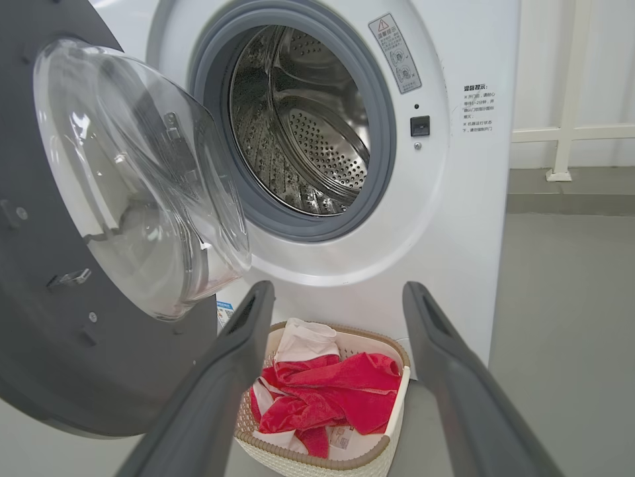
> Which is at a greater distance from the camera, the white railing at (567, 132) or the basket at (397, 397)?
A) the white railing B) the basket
A
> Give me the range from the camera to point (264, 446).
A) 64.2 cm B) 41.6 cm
B
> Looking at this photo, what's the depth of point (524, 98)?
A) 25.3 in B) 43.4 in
B
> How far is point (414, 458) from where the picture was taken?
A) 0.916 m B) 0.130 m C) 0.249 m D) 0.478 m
D
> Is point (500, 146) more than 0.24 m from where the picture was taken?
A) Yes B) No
A
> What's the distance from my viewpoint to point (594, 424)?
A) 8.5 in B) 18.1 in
B
